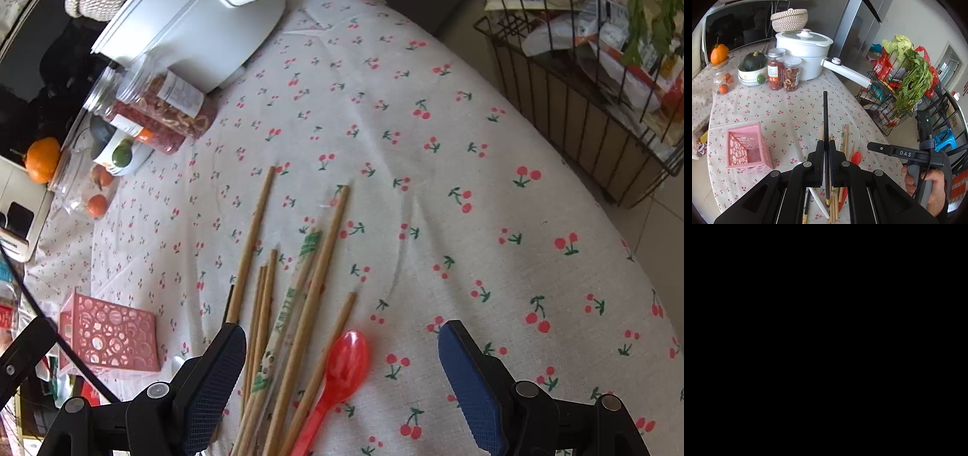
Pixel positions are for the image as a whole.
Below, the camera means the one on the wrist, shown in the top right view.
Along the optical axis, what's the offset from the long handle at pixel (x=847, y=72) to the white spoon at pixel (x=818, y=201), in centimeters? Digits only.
-19.0
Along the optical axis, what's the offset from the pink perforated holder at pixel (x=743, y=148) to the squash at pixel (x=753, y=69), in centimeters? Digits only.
10.5
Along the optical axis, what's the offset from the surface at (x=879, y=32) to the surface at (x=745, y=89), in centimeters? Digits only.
-140.1
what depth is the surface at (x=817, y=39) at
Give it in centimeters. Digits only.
32.9
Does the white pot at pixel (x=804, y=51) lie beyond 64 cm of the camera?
no
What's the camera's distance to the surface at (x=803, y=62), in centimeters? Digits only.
33.1
